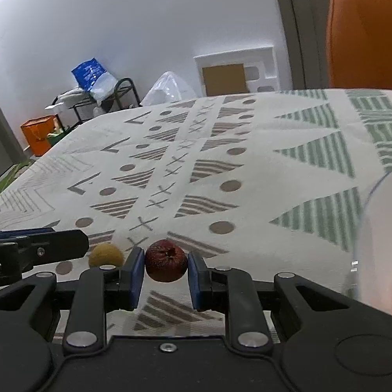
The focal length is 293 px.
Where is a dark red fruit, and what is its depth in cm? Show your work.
Pixel: (165, 260)
Opposite edges: (166, 239), (166, 282)
Apparent span = 282 - 239 = 43 px
Physical span ~ 1.9 cm
Depth = focal length * physical span / apparent span = 293 * 1.9 / 43 = 12.9 cm
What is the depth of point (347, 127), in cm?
25.8
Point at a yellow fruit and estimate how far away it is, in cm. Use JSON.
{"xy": [105, 254], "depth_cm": 19.9}
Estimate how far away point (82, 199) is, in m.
0.30
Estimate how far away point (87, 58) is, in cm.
185.9
